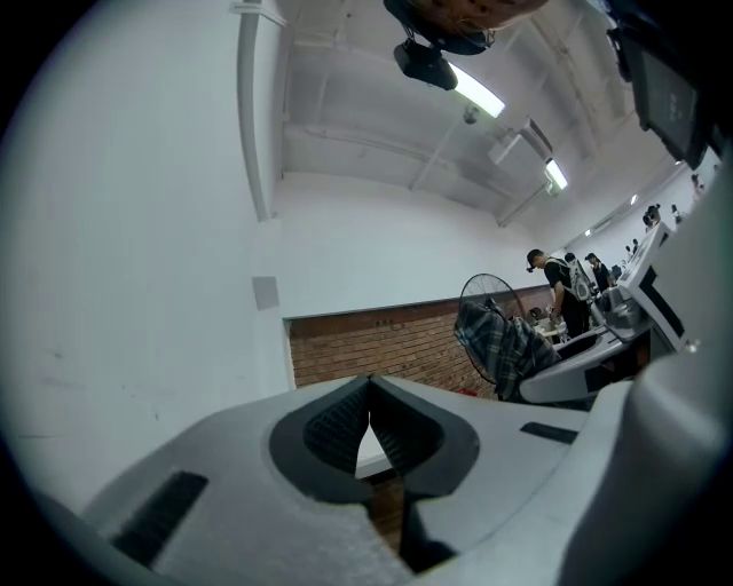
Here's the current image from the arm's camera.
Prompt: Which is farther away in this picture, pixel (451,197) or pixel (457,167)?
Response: pixel (451,197)

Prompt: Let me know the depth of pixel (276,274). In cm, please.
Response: 101

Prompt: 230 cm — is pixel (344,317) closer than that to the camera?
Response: yes

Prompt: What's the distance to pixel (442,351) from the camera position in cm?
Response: 158

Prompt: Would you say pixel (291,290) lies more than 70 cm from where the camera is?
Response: yes

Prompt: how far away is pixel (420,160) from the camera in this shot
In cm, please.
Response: 188

